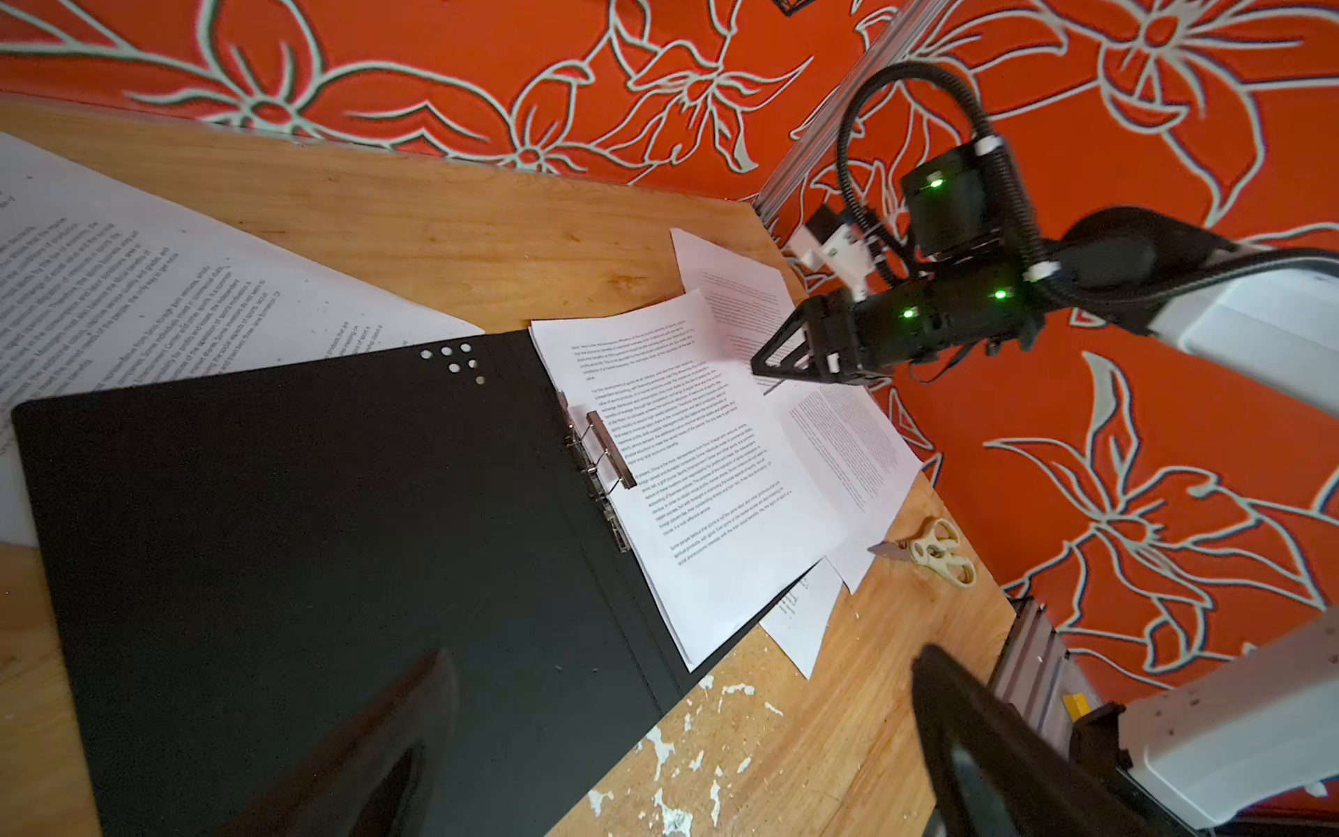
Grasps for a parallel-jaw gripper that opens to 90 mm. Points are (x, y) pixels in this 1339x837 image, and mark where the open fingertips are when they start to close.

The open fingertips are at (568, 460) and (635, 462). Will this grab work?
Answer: Yes

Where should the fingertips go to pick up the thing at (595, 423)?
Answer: [[581, 411], [626, 509]]

